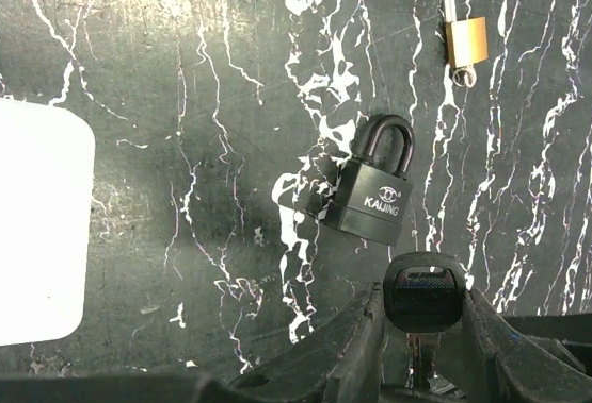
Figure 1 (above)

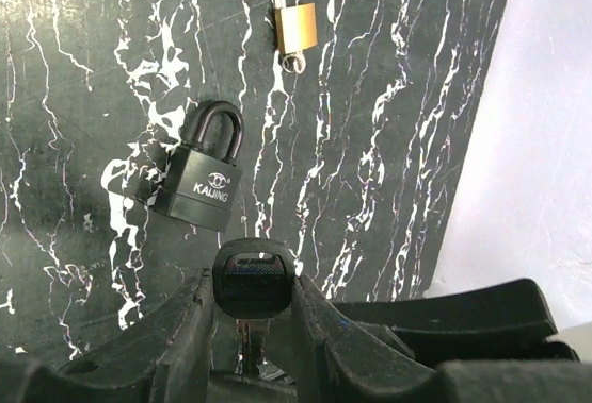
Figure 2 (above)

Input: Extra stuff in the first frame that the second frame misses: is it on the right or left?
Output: left
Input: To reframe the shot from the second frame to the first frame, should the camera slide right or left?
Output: left
